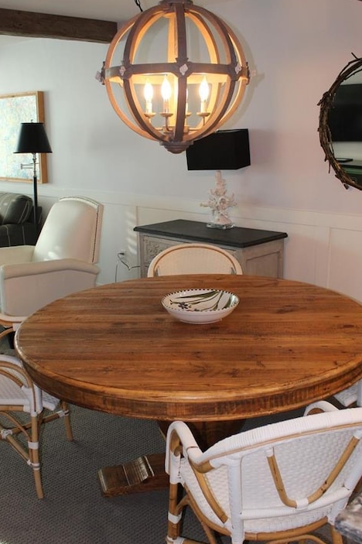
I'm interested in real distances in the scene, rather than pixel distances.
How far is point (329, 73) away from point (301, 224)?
925mm

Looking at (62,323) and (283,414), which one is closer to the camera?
(62,323)

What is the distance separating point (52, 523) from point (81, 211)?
2.38 meters

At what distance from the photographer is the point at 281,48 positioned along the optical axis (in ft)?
12.7

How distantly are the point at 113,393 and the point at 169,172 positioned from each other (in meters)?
3.22

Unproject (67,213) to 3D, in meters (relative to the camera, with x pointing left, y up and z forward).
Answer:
(0.81, 0.41, 4.31)

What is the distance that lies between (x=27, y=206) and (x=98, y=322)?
357 cm

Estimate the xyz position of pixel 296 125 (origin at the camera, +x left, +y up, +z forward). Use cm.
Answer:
(-72, 92, 386)

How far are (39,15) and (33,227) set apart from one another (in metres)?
1.96

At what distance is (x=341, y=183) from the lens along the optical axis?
3.70 metres

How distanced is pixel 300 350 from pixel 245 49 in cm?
274

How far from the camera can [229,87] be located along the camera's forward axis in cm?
203

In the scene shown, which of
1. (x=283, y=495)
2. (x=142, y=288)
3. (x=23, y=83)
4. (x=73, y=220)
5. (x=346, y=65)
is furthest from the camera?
(x=23, y=83)

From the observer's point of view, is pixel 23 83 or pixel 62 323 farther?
pixel 23 83

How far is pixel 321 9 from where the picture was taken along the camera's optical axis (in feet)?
11.9

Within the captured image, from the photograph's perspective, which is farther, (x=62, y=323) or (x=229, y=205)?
(x=229, y=205)

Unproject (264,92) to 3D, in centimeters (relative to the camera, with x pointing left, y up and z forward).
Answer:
(-54, 117, 401)

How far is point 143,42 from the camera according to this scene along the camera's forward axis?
4.64 metres

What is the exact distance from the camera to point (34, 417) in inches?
93.0

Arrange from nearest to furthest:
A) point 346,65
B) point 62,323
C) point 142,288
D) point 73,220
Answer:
point 62,323
point 142,288
point 346,65
point 73,220

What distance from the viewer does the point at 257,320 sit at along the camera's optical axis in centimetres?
224

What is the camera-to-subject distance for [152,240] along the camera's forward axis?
13.7 feet

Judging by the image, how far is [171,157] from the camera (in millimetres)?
4671
